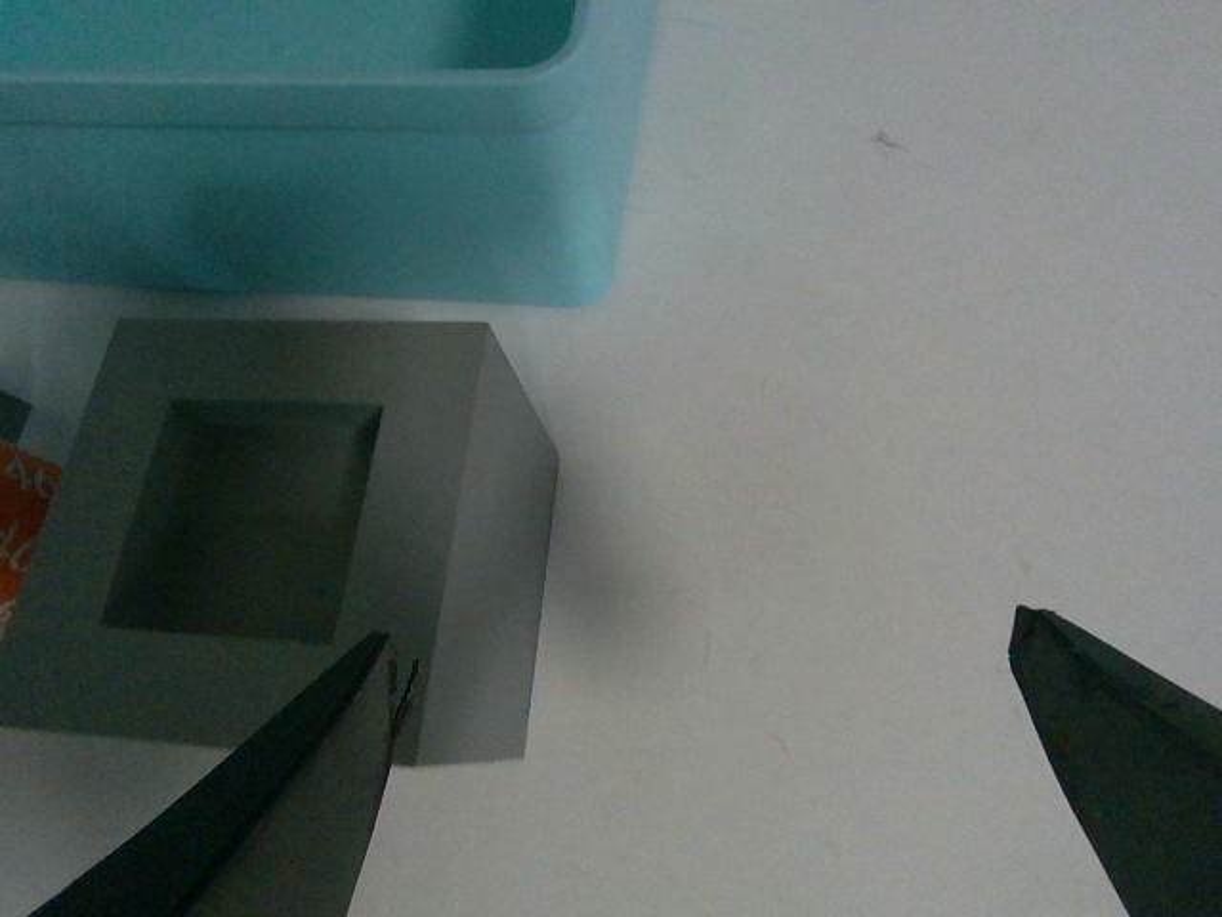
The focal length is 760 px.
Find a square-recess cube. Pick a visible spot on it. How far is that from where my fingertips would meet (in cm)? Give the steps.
Where the fingertips would meet: pixel (671, 638), depth: about 10.0 cm
Square-recess cube: pixel (289, 537), depth: about 16.7 cm
Ahead = object depth - fingertip depth = 16.7 - 10.0 = 6.7 cm
Right of the fingertips: about -7.9 cm
Down from the fingertips: about -0.7 cm
Total distance = sqrt(ahead^2 + right^2 + down^2) = sqrt(6.7^2 + (-7.9)^2 + (-0.7)^2) = 10.4 cm
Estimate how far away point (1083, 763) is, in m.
0.087
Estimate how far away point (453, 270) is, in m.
0.243
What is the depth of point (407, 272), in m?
0.248
